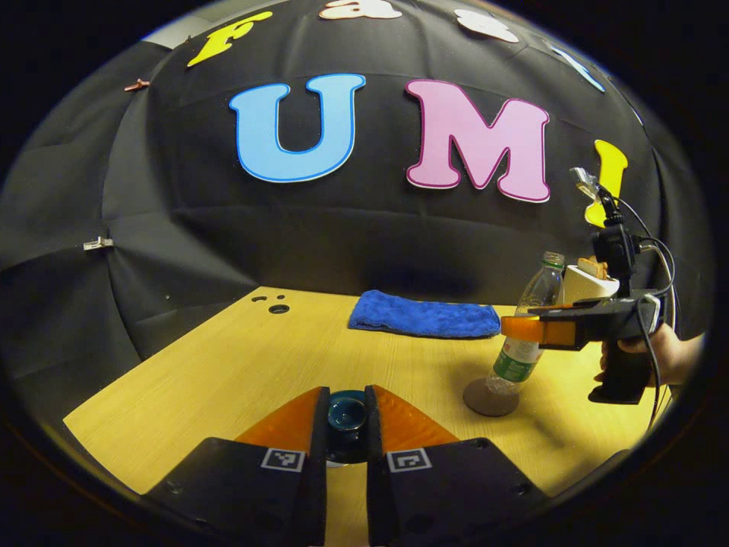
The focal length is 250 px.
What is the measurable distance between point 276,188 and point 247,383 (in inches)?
19.07

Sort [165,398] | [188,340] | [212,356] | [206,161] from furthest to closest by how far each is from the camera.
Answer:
[206,161] > [188,340] > [212,356] > [165,398]

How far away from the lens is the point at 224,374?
325mm

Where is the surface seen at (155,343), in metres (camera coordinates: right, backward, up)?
(-0.671, -0.529, -0.260)

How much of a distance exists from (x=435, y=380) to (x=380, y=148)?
52.8 cm

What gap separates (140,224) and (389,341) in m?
0.806

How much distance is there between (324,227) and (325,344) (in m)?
0.312

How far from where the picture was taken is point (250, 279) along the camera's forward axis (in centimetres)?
68.8

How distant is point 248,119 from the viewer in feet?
1.377

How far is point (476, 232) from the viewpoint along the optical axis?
53.9cm

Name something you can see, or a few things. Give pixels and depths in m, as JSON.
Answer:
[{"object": "bottle", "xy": [519, 361], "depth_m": 0.261}, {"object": "dark blue teacup lid", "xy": [346, 411], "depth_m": 0.111}, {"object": "round brown coaster", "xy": [490, 397], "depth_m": 0.295}, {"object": "blue cloth", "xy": [424, 315], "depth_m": 0.564}, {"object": "yellow tabletop", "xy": [281, 357], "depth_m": 0.401}]

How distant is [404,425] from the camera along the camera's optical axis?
0.090 m

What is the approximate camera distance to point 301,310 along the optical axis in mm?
601

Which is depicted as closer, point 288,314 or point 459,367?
point 459,367

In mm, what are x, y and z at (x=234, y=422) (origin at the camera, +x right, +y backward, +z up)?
(-170, -231, -230)

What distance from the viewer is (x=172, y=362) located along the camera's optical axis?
318mm

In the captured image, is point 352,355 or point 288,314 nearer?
point 352,355

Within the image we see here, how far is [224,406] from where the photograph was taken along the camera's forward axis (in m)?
0.256
